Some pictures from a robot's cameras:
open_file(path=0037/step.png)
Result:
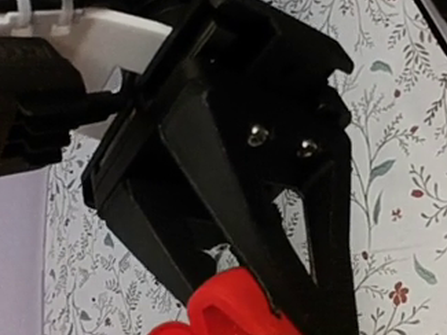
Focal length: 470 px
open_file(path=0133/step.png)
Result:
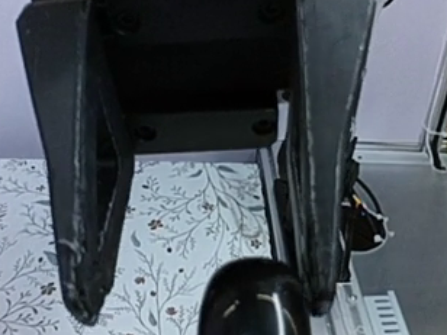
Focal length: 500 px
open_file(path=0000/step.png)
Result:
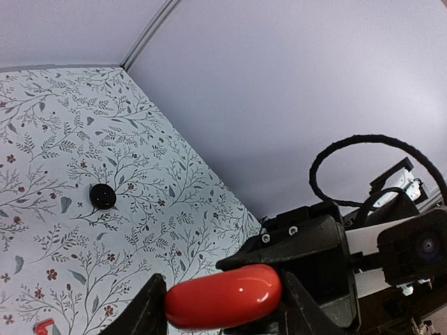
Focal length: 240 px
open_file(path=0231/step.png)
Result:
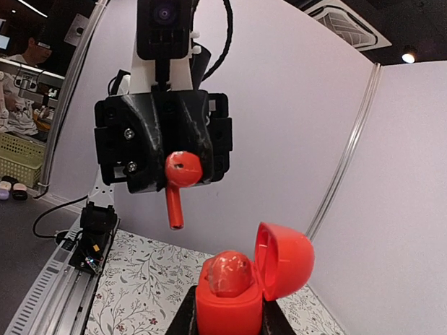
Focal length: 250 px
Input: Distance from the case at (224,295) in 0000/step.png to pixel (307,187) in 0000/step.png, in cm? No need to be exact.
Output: 68 cm
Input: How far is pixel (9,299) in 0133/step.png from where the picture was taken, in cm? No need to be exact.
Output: 50 cm
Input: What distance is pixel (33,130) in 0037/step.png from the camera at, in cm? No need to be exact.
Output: 12 cm
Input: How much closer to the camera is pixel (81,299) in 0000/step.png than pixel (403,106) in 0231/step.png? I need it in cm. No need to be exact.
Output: 45 cm
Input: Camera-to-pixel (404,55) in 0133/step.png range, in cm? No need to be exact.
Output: 72 cm
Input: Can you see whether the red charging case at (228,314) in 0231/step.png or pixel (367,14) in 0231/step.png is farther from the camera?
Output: pixel (367,14) in 0231/step.png
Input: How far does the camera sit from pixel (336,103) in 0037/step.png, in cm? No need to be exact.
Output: 16 cm
